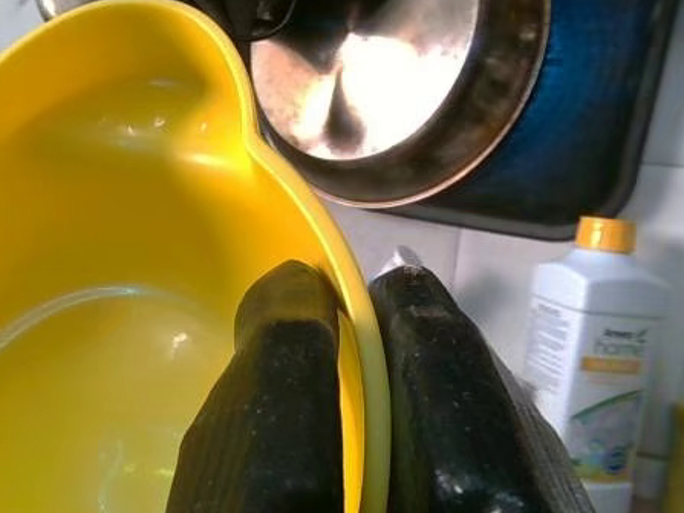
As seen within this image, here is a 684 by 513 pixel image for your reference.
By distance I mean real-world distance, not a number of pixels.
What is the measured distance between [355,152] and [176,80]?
0.371 meters

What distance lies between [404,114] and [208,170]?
0.358 metres

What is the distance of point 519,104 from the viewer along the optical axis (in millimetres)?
457

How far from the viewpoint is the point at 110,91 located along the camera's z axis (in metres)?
0.129

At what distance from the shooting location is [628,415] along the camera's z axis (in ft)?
1.448

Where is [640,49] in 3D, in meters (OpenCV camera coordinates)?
(0.211, -0.147, 0.456)

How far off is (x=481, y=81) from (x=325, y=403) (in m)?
0.421

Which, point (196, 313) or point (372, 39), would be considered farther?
point (372, 39)

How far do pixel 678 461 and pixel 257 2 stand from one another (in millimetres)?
467

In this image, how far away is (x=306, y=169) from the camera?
0.529 metres

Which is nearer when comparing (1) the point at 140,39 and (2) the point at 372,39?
(1) the point at 140,39

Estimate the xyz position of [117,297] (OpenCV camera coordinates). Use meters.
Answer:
(-0.054, 0.010, 0.143)

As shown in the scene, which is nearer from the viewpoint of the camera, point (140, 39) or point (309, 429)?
point (309, 429)

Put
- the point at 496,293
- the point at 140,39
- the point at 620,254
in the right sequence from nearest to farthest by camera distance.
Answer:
the point at 140,39, the point at 620,254, the point at 496,293

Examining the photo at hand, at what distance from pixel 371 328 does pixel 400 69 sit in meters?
0.417

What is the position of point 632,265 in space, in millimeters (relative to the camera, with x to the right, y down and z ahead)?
(198, 6, 438)

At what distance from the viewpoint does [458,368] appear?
0.067 metres

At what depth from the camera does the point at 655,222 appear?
1.638ft

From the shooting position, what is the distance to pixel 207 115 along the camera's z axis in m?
0.125

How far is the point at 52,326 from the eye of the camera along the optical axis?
143mm

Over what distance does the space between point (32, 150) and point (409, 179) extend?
387 millimetres

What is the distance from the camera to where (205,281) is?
139 millimetres

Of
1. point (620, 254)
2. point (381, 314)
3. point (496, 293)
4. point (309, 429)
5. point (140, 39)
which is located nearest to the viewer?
point (309, 429)
